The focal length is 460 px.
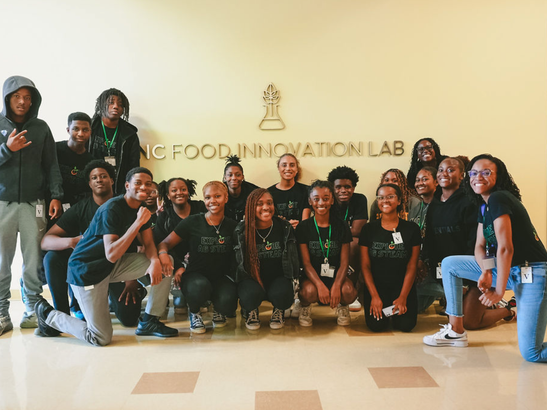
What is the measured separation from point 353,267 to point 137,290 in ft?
6.00

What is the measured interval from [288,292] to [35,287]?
197 centimetres

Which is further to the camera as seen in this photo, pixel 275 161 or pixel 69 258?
pixel 275 161

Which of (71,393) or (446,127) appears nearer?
(71,393)

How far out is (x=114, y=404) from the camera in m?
2.24

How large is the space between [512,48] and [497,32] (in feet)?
0.75

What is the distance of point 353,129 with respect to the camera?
481cm

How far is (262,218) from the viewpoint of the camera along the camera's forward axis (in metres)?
3.52

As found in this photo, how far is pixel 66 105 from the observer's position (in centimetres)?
475

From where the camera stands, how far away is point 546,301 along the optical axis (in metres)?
2.63

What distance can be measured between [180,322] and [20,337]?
1.17 m

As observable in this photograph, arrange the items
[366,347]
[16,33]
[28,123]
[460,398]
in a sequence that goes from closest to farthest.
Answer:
[460,398] < [366,347] < [28,123] < [16,33]

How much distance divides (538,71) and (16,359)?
536 centimetres

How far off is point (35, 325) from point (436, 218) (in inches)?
130

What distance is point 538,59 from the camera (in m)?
4.81

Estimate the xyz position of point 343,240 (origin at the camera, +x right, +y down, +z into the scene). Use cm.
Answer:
(55, 28, 364)

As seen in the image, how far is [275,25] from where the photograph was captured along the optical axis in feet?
15.6

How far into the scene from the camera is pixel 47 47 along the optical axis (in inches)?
187

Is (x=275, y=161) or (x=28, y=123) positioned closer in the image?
(x=28, y=123)

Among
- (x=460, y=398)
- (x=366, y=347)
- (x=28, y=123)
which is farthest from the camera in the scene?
(x=28, y=123)

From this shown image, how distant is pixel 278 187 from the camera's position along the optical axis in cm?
453

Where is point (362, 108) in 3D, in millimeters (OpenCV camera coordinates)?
(927, -1004, 4804)

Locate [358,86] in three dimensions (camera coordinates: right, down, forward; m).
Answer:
(0.88, -1.24, 4.79)
